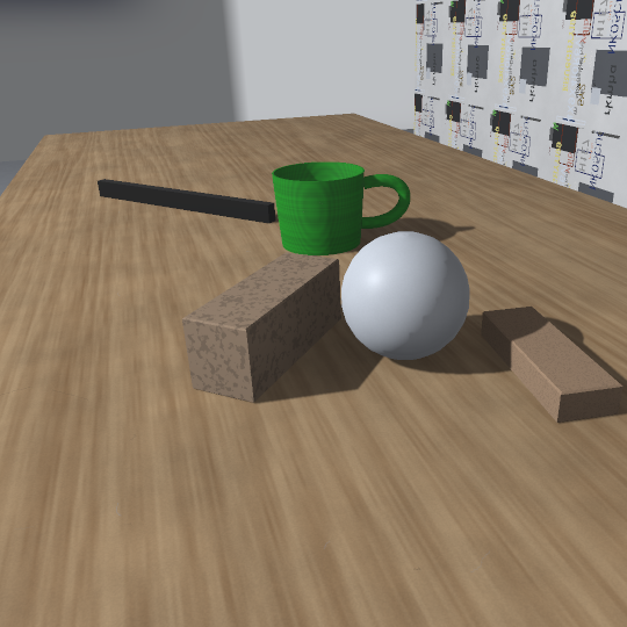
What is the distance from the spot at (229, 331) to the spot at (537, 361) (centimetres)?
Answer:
14.5
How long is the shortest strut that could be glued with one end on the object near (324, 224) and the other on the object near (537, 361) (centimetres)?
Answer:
16.7
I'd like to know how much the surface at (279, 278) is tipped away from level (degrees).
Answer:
0
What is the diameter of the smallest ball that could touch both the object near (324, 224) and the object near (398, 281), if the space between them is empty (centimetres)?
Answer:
13.2
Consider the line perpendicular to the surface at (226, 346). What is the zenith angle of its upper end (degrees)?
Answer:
90
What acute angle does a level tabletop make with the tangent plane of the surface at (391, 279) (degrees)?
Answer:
52
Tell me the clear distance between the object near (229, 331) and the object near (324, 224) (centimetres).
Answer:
10.1
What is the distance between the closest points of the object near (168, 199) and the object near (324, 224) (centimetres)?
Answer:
4.3
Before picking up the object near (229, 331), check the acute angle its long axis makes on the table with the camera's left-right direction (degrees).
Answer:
63
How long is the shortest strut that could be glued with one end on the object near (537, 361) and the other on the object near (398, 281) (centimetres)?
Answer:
1.7
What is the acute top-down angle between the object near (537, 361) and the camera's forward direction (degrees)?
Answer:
7
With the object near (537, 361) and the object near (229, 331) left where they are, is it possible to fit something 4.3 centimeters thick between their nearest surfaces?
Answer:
yes
